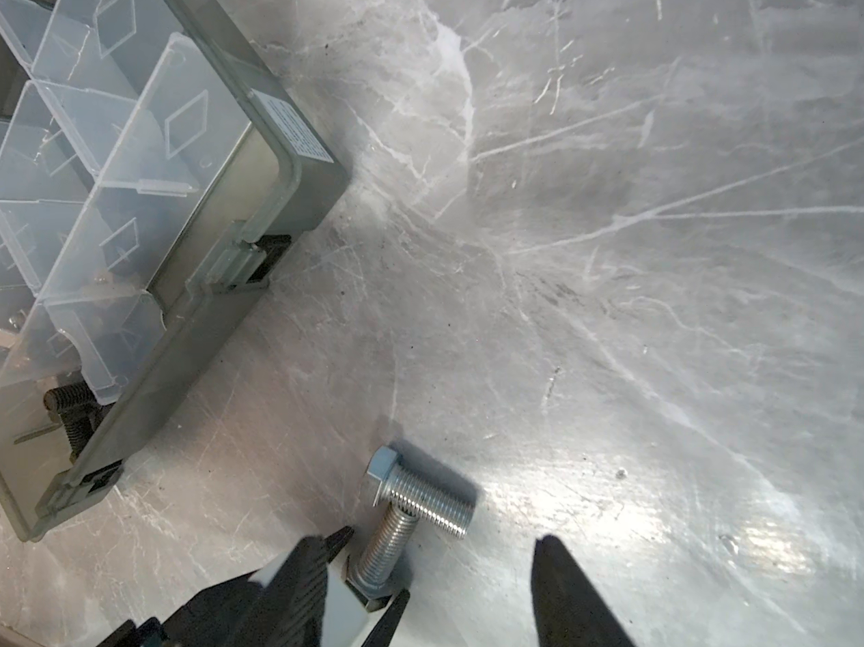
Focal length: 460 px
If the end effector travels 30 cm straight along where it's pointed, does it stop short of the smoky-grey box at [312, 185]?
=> No.
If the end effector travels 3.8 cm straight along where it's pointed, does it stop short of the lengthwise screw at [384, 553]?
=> Yes.
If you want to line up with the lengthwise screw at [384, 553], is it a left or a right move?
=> Left.
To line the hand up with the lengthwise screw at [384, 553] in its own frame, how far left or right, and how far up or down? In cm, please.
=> 1.9 cm to the left / 10.6 cm down.
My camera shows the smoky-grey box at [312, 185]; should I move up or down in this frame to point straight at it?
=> Up.
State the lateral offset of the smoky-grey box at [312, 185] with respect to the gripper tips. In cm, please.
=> 4.4 cm to the left.
